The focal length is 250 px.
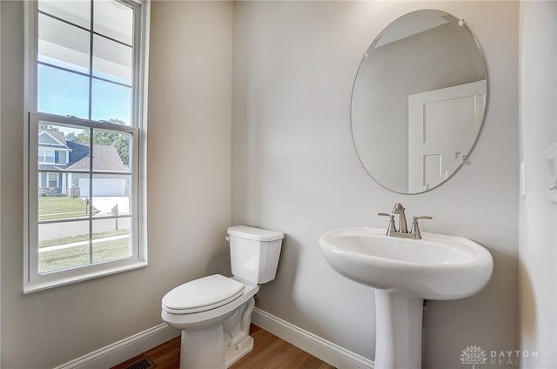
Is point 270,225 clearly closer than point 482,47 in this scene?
No

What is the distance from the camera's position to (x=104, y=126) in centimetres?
154

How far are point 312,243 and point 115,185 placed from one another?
132 centimetres

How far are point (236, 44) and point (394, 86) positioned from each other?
1416 mm

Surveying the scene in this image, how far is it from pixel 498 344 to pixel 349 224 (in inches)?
31.6

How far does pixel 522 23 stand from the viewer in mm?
958

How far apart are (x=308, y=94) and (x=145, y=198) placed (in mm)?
1289

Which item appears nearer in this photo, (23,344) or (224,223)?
(23,344)

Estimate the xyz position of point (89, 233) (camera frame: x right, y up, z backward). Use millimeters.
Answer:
(-1130, -294, -1501)

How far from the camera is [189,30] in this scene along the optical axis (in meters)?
1.88

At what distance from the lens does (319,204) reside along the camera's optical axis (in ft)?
5.31

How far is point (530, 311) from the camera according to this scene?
802mm

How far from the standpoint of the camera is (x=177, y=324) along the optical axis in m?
1.30

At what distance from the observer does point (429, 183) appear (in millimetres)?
1239

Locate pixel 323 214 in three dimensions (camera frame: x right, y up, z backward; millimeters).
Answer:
(286, -191, -1603)

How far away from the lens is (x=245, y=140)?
6.76ft

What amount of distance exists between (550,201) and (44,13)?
7.40ft

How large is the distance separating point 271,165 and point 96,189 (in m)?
1.13

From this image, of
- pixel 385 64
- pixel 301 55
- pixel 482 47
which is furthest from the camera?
pixel 301 55

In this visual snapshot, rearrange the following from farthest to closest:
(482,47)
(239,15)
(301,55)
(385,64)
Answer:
(239,15) > (301,55) > (385,64) > (482,47)

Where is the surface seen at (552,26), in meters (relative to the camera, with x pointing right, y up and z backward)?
(0.69, 0.40, -0.63)

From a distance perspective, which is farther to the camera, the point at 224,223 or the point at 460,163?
the point at 224,223

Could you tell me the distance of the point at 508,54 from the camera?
1056mm
